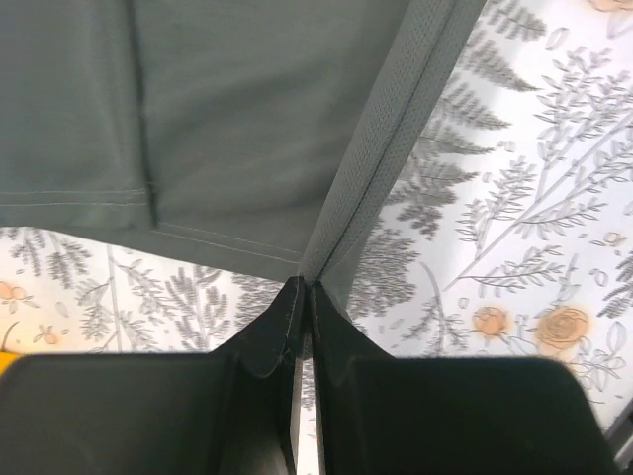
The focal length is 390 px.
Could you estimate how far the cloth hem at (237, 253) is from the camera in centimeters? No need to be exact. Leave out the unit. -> 22
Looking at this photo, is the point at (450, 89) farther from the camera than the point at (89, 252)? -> no
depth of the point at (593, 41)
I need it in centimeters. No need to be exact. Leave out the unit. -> 16
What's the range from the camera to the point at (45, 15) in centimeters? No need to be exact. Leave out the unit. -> 18
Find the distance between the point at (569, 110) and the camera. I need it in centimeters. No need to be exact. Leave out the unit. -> 17
